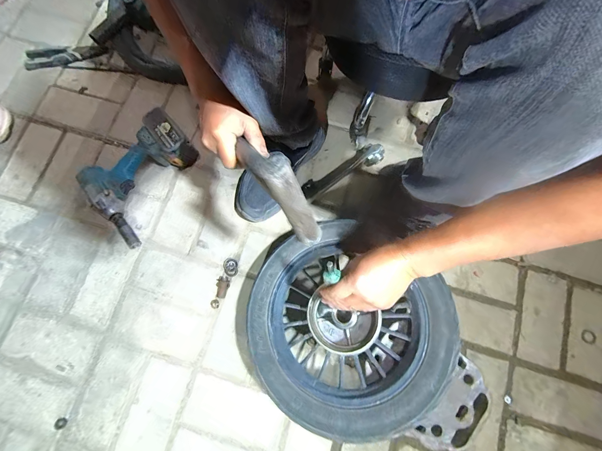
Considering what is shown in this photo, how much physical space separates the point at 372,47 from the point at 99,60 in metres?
0.684

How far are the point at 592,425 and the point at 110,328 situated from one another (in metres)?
0.960

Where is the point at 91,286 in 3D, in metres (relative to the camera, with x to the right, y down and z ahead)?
(-0.441, 0.129, 0.540)

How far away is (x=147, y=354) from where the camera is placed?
0.509m

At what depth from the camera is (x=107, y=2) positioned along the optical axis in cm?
66.8

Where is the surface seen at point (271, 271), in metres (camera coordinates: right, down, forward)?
(-0.056, 0.088, 0.489)

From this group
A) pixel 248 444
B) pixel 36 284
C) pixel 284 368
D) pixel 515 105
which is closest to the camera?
pixel 515 105

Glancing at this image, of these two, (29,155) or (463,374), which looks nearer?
(463,374)

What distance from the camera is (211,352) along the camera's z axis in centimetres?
51.9

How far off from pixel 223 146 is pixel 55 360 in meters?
0.562

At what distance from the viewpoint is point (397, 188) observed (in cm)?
55.6

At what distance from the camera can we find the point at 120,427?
1.593ft

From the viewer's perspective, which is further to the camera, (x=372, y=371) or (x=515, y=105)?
(x=372, y=371)

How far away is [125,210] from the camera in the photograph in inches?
22.35

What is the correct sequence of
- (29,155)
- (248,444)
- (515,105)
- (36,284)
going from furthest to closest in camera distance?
(29,155)
(36,284)
(248,444)
(515,105)

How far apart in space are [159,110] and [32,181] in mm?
343

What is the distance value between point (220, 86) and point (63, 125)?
0.507 m

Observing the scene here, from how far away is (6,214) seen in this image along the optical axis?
1.866 feet

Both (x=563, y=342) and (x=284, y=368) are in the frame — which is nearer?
(x=284, y=368)

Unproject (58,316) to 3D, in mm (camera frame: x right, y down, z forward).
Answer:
(-498, 188, 528)

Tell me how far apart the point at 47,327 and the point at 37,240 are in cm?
18.8

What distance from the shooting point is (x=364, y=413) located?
0.378m

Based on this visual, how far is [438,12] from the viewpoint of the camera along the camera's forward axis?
0.264 m
